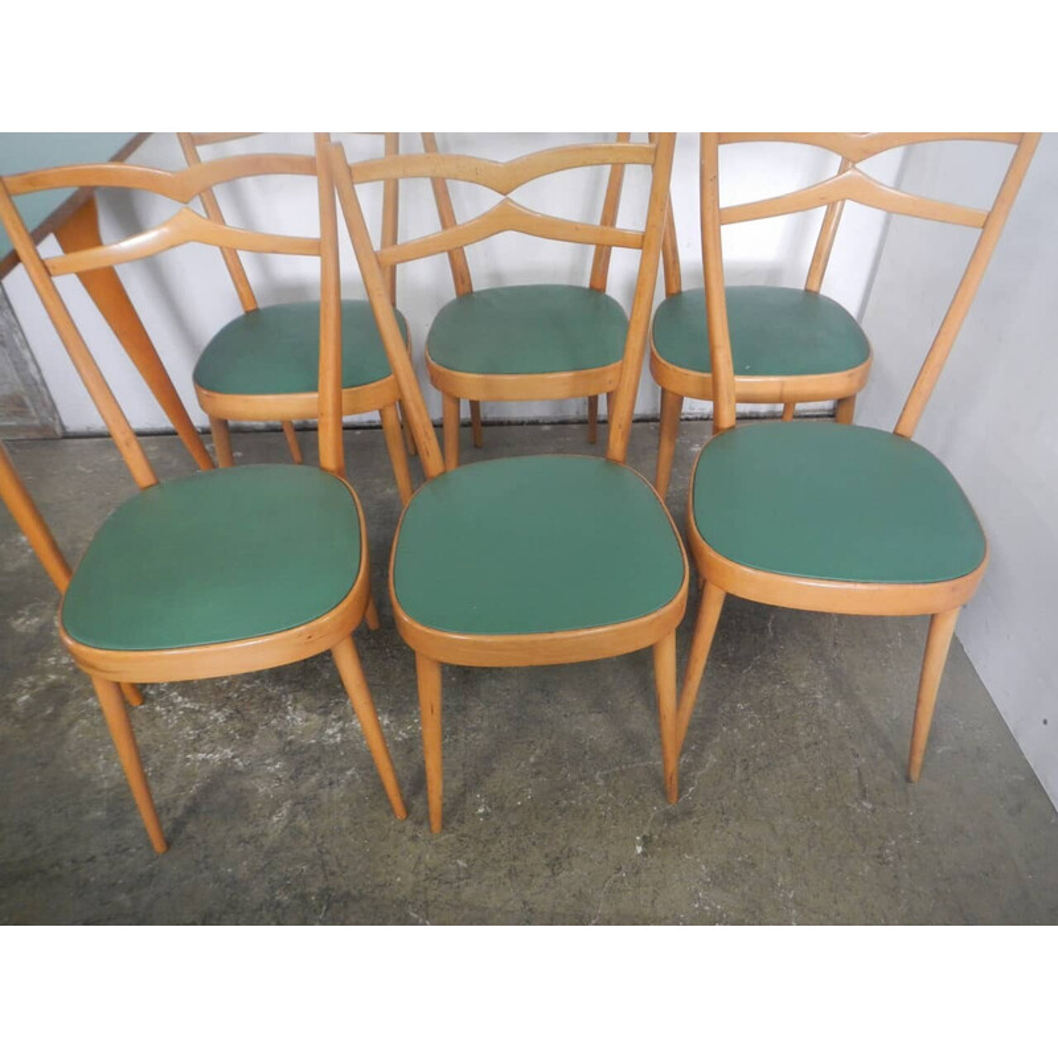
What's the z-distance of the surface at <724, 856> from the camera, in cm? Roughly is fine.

About 139 cm from the camera.

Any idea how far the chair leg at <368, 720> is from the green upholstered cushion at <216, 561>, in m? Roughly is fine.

It's about 0.30 m.

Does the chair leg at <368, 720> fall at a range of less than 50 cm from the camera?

Nope.

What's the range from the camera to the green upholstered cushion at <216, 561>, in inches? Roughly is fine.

Estimated at 50 in.

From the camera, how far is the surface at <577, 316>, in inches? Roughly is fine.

About 70 in from the camera.

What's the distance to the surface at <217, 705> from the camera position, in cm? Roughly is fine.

The depth is 163 cm.

